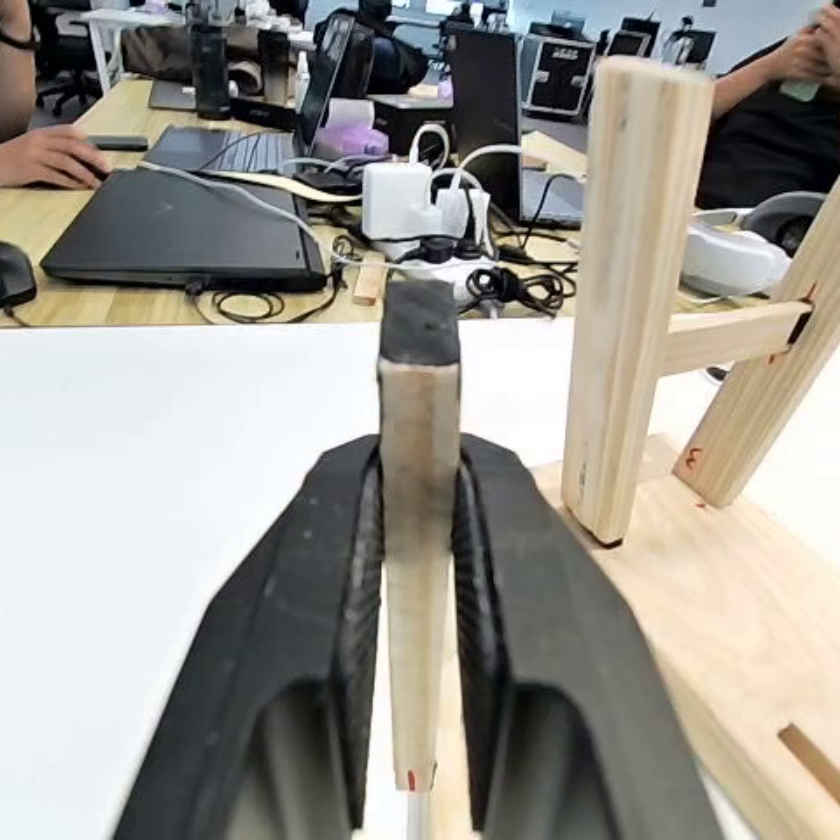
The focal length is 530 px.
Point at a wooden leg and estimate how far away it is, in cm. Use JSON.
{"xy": [651, 105], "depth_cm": 15.8}
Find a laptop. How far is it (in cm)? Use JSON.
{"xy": [483, 56], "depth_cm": 81.9}
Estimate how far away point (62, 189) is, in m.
0.724
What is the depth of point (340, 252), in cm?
64.1
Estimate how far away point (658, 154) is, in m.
0.163
